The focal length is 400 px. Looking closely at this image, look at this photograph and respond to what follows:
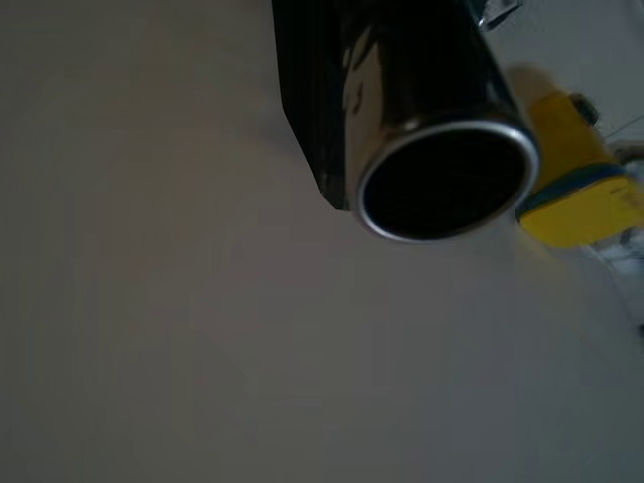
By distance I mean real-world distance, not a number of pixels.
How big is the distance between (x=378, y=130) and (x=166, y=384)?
215mm

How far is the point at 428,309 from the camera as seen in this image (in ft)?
1.50

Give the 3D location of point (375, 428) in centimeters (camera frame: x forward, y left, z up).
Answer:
(32.8, -4.4, -14.7)

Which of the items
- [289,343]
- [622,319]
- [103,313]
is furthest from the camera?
[622,319]

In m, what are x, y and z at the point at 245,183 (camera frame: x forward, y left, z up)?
(0.352, 0.068, 0.058)

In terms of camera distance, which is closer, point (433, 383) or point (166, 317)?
point (166, 317)

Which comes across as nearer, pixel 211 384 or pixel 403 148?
pixel 403 148

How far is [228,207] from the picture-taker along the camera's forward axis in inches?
12.96

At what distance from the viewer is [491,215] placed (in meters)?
0.10

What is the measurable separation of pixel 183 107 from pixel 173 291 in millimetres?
170

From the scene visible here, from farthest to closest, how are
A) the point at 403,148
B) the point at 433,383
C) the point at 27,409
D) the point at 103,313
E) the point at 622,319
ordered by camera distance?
the point at 622,319, the point at 433,383, the point at 103,313, the point at 27,409, the point at 403,148

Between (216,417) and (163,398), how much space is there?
36 mm

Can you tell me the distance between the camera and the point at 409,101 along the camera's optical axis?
8.0 cm

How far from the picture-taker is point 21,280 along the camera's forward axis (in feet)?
0.70

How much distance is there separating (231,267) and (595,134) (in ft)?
2.62

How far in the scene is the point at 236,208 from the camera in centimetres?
33.4

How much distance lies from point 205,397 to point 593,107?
1.00m

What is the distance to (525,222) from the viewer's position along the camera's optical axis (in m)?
0.81

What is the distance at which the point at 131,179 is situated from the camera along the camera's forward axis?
0.28 meters

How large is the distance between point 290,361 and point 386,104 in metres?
0.25

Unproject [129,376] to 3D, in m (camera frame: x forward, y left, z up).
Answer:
(0.227, 0.110, -0.072)

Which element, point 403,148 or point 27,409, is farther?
point 27,409

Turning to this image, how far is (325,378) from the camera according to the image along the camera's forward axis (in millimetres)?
316
